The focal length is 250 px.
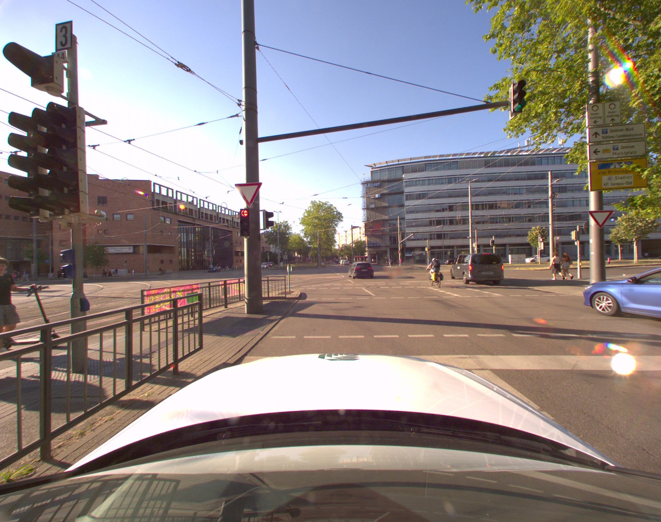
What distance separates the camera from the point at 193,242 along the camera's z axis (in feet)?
211

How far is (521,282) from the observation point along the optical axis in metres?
15.4

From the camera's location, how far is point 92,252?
46535 millimetres

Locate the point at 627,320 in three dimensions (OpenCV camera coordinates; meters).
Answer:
(7.12, 1.45, 6.01)

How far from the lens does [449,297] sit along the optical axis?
9937 millimetres

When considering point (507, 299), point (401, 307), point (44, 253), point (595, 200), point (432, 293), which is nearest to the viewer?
point (401, 307)

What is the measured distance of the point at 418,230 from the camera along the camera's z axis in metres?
59.5

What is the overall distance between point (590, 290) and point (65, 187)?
38.3 feet

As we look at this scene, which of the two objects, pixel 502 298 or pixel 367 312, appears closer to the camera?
pixel 367 312

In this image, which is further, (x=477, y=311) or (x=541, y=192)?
(x=541, y=192)

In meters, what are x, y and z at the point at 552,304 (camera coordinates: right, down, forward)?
(7.13, 1.45, 8.12)

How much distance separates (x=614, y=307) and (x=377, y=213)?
58832 millimetres

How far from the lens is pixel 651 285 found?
5.66 meters

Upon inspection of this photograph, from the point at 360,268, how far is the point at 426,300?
425 inches

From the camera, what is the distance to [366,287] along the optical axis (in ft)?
47.0

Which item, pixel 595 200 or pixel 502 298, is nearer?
pixel 502 298

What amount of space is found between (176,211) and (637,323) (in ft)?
240

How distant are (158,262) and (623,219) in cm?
7628

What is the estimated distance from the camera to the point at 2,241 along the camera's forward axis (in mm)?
51314

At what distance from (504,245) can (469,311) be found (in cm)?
6273

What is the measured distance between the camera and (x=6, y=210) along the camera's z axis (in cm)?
4948

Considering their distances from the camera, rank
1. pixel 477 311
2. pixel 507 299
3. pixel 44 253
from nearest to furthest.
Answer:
pixel 477 311 < pixel 507 299 < pixel 44 253

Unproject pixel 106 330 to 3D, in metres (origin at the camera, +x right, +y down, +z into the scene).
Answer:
(-5.85, 1.80, 6.33)
